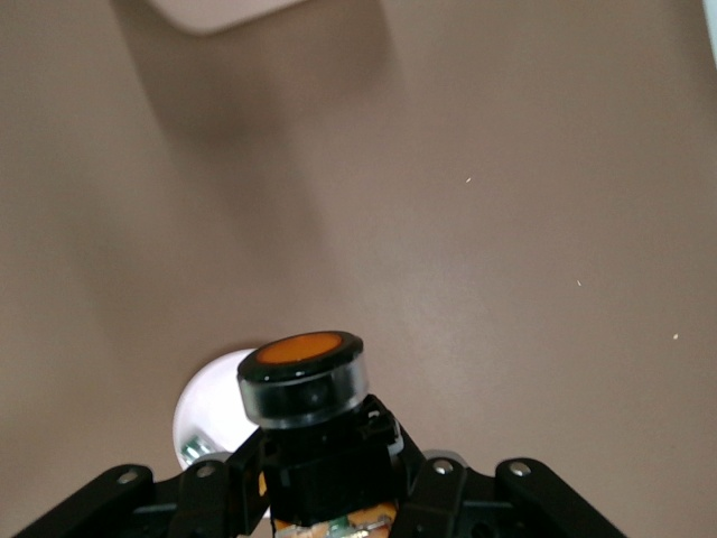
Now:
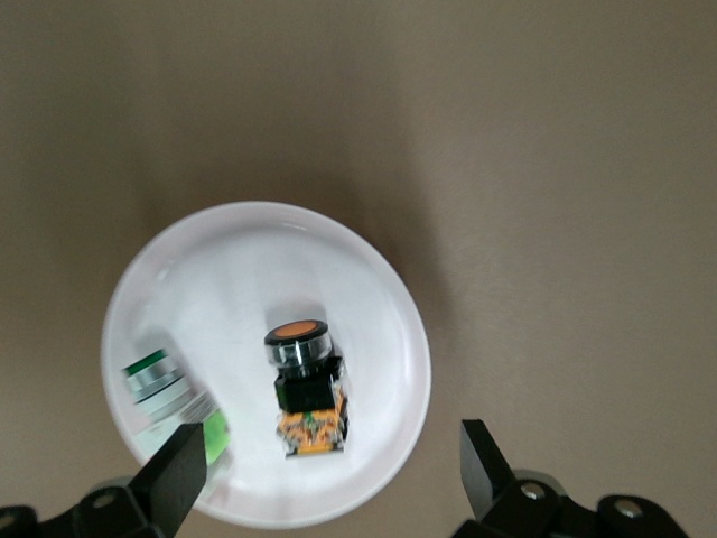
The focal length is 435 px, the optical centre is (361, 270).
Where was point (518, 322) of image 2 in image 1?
[392, 389]
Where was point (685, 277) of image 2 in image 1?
[469, 356]
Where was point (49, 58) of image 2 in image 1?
[123, 281]
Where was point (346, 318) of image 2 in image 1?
hidden
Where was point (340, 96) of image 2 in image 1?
[286, 287]
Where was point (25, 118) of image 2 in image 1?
[110, 314]
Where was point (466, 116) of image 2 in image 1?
[352, 291]
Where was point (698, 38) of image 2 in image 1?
[454, 246]
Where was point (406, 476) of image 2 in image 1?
hidden
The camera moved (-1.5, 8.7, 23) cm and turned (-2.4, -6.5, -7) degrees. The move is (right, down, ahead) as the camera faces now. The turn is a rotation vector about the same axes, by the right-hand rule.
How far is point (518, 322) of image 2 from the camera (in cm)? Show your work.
Match in image 1: (392, 389)
Lens distortion: small
Without the rotation = (392, 389) rotated by (2.4, 6.5, 7) degrees = (428, 377)
Disparity in x = 428 - 518 = -90 px
Pixels from centre = 428 - 361 = 67 px
Depth = (focal length * move right - pixels from centre * move ahead) / disparity = (435 * (-1.5) - 67 * 23) / (-90) = (-652.5 - 1541) / (-90) = -2193.5 / (-90) = 24.4 cm
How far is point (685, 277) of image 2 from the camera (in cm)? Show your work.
Match in image 1: (469, 356)
Lens distortion: small
Without the rotation = (469, 356) rotated by (2.4, 6.5, 7) degrees = (511, 356)
Disparity in x = 511 - 685 = -174 px
Pixels from centre = 511 - 361 = 150 px
Depth = (focal length * move right - pixels from centre * move ahead) / disparity = (435 * (-1.5) - 150 * 23) / (-174) = (-652.5 - 3450) / (-174) = -4102.5 / (-174) = 23.6 cm
